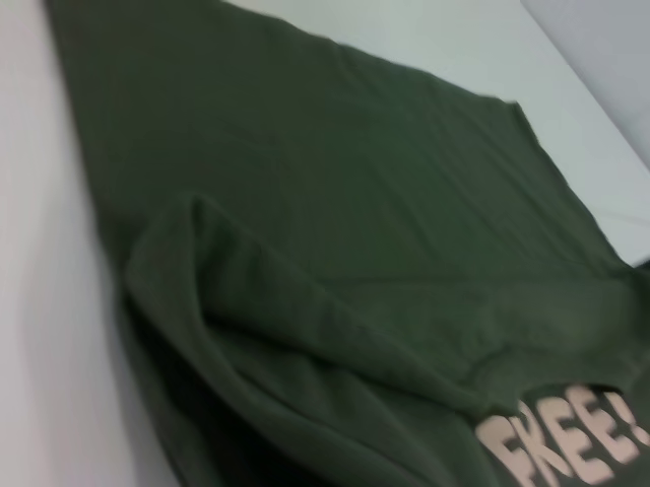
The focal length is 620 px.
**Question:** I want to know how far the point at (x=102, y=184) is from the camera. [inches]
**Answer:** 11.5

**Question:** From the camera's point of view, which is nearer: the point at (x=204, y=26) or the point at (x=140, y=408)?
**Answer:** point at (x=140, y=408)

**Question:** Need depth of the point at (x=621, y=284) from the camera. [inches]
**Answer:** 20.5

